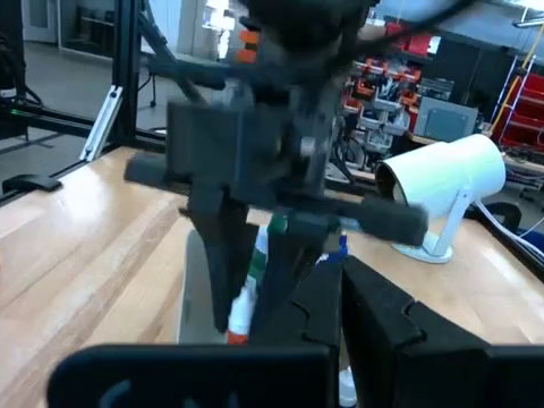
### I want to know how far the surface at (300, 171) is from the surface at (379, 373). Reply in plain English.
I'd say 13.1cm.

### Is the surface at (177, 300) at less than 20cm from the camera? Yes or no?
no

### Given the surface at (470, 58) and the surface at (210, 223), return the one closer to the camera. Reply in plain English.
The surface at (210, 223), by the look of it.

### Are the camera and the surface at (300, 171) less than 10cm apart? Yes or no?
no

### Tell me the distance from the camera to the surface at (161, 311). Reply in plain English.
Around 32.9cm.

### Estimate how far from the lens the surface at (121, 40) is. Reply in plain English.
It's 63.5cm away.

